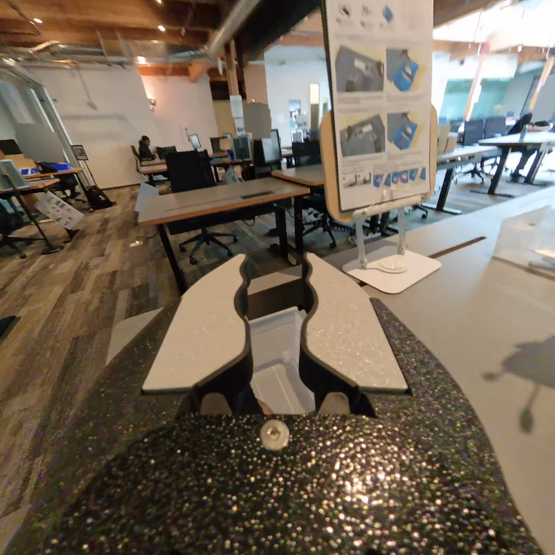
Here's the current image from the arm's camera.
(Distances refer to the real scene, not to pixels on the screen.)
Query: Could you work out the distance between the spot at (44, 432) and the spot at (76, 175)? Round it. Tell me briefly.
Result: My estimate is 5.3 m.
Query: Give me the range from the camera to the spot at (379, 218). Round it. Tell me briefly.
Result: Its depth is about 3.0 m.
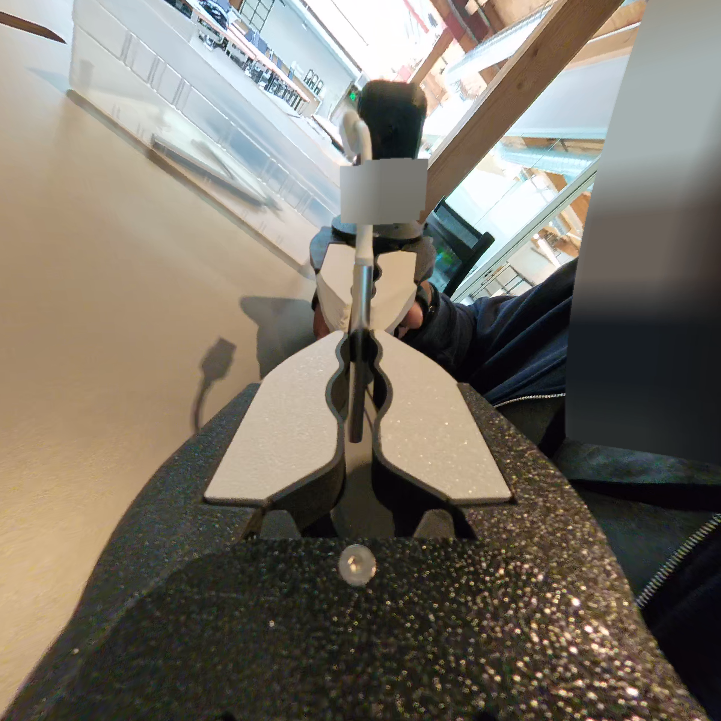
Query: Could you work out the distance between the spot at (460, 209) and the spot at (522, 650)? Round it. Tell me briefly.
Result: My estimate is 4.5 m.
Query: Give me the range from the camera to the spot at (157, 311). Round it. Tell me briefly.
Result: Its depth is about 0.2 m.
